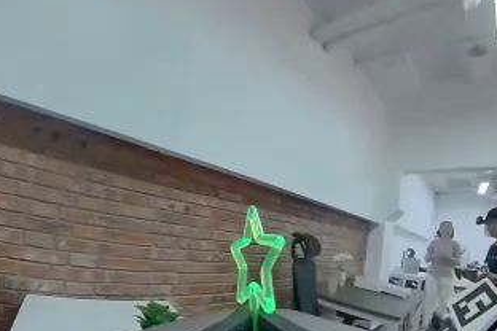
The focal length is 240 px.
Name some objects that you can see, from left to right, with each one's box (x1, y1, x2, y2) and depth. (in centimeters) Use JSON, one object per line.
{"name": "green potted plant", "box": [137, 301, 180, 329], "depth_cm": 58.0}
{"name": "black office chair", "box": [290, 232, 322, 315], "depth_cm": 141.5}
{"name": "green potted plant", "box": [333, 251, 354, 290], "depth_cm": 195.9}

